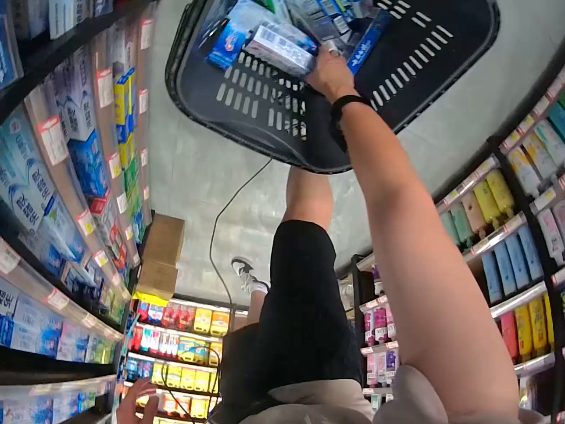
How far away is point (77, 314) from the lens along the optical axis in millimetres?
498

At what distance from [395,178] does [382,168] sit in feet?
0.080

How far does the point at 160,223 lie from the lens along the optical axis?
1.353 meters

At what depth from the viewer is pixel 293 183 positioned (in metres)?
0.686

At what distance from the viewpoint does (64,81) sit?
325 mm

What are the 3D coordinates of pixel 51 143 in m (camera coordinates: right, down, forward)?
(-0.349, -0.113, 0.294)

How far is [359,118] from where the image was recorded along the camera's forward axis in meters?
0.359

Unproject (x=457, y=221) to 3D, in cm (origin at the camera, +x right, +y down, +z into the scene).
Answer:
(82.1, 3.2, 106.4)

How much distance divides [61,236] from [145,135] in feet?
1.875

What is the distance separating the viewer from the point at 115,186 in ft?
2.261

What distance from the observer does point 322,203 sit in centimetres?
64.8

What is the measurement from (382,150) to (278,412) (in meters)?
0.344

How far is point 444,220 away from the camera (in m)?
1.095

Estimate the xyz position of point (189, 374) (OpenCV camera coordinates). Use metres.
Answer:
(-0.845, 1.576, 2.158)

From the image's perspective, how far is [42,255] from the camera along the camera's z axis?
392 millimetres

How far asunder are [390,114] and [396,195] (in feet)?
1.228
